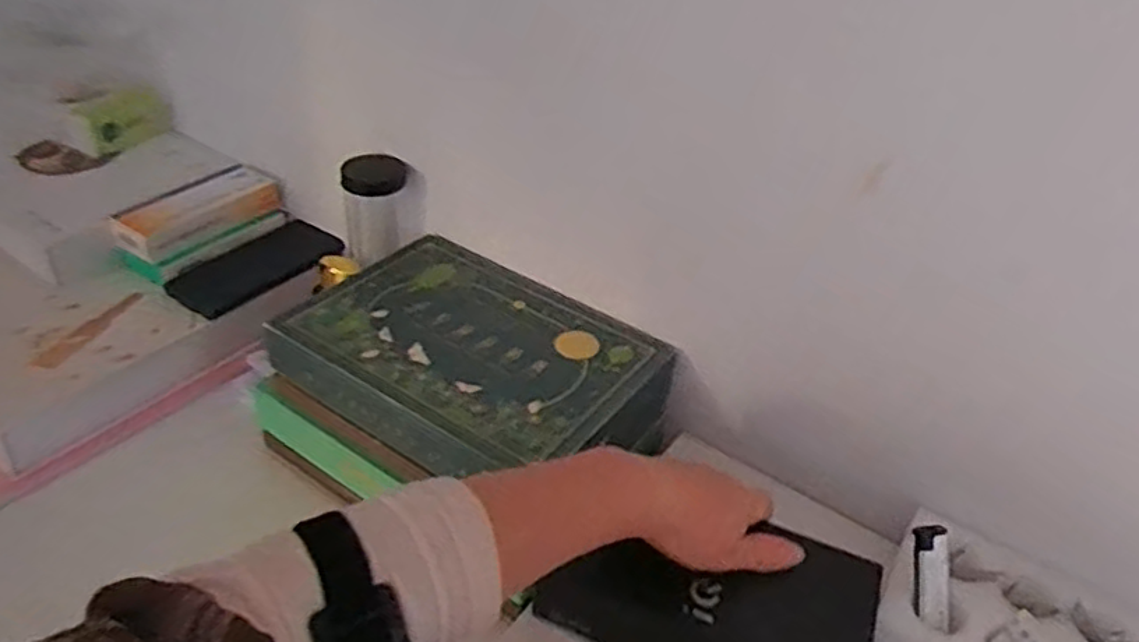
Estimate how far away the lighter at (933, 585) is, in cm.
46.1
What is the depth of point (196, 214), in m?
0.715
